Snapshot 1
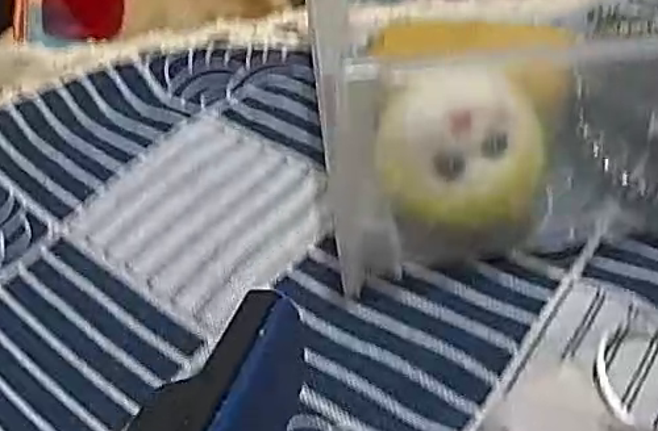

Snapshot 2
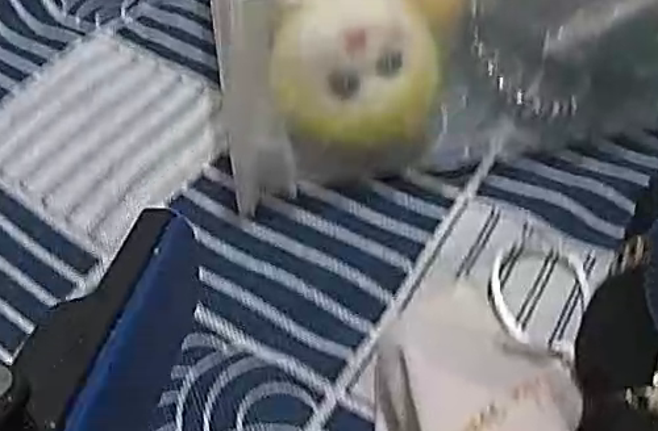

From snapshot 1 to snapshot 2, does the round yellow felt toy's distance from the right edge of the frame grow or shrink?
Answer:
grow
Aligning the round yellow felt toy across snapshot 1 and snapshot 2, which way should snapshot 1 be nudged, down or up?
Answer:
up
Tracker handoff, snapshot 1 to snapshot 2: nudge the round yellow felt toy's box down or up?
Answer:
up
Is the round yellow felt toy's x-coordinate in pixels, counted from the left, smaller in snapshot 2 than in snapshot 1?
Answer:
yes
